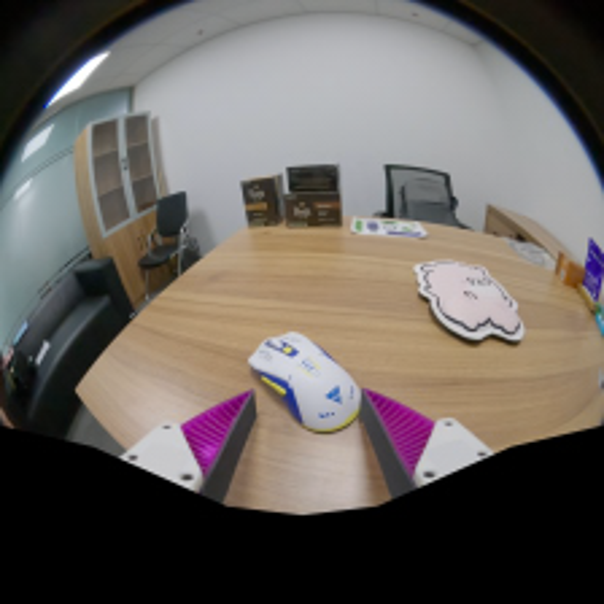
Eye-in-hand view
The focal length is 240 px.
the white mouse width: 55 millimetres
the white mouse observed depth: 183 millimetres
